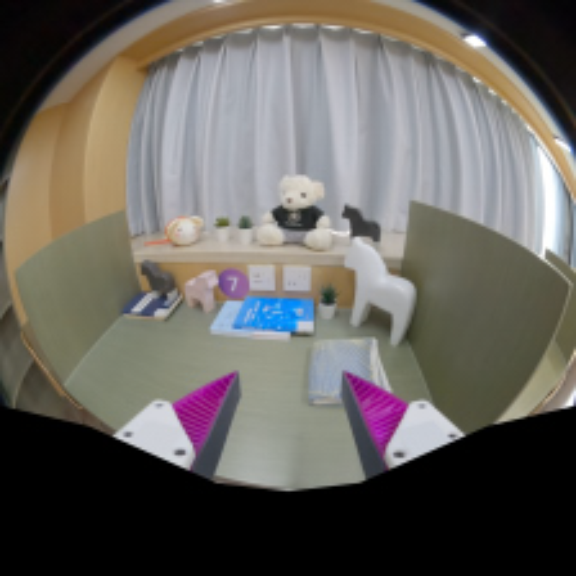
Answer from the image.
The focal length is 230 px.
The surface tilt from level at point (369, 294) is 87 deg.
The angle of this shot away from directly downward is 62 deg.
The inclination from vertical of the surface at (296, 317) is 88 deg.
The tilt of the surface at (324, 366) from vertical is 89 deg.
